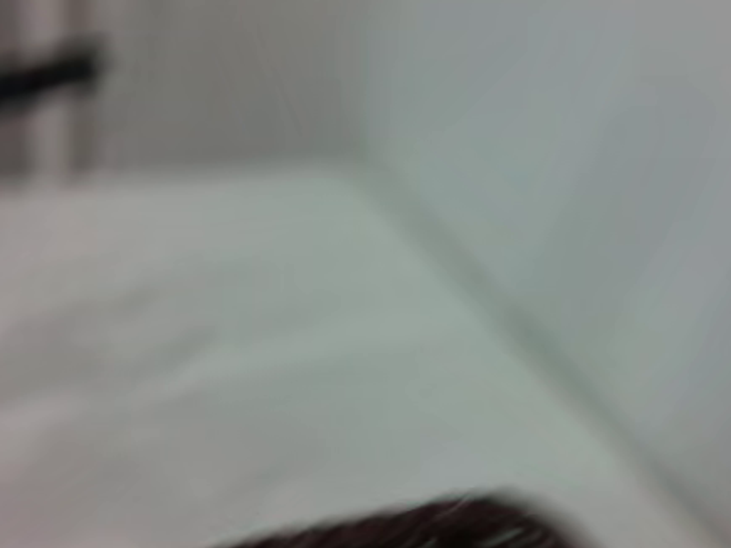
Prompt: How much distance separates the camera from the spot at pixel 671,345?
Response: 69.3 cm

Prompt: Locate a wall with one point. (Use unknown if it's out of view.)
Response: 689,226

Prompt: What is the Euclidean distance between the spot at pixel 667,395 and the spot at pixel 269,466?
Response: 28.2 cm

